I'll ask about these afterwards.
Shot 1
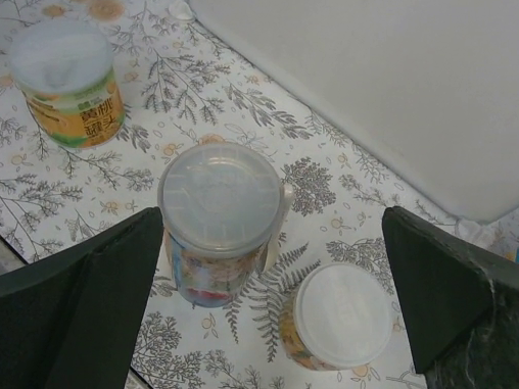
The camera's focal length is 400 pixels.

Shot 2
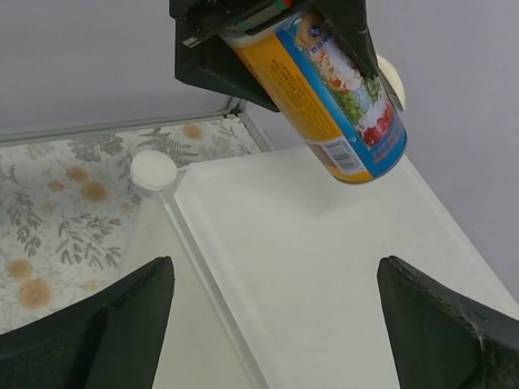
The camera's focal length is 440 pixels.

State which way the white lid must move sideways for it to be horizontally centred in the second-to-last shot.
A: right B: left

B

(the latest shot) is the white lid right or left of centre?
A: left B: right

A

